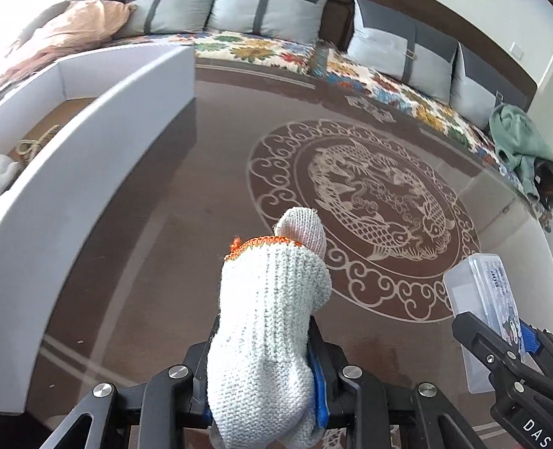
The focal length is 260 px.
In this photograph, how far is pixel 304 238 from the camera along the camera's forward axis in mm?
109

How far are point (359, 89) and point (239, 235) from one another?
0.778 meters

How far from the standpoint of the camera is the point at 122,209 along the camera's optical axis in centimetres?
22.8

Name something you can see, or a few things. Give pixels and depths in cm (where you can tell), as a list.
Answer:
- brown glass-topped table (185, 227)
- grey open container (72, 202): 16.9 cm
- orange cuff (257, 242)
- green cloth (523, 144)

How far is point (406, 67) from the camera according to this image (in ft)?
3.046

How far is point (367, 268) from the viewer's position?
9.45 inches

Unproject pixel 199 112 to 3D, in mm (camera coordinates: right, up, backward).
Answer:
(-113, 172, -351)

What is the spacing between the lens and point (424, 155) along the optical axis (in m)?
0.420

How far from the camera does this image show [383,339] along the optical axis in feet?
0.655

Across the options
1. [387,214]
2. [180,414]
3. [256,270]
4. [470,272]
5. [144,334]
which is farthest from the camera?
[387,214]

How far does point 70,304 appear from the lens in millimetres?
161

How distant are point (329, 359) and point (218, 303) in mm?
131

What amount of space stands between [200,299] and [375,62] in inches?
49.06

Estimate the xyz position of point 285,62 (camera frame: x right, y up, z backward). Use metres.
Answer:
(0.039, 0.559, -0.757)

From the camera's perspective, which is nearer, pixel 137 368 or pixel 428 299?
pixel 137 368

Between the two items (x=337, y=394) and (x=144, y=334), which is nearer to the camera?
(x=337, y=394)

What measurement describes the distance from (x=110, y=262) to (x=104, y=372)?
0.097 metres

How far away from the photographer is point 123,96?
19.9 cm
